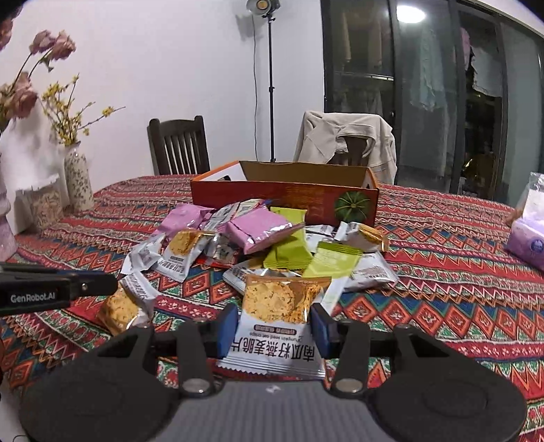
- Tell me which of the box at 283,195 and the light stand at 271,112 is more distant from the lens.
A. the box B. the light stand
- B. the light stand
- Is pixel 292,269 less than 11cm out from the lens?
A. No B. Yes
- A. No
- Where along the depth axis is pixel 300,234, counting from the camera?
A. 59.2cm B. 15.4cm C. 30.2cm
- C. 30.2cm
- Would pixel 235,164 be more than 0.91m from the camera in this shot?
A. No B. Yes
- A. No
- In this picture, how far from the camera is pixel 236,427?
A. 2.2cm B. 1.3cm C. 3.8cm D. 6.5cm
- C. 3.8cm
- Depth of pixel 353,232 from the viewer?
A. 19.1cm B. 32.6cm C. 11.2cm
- B. 32.6cm
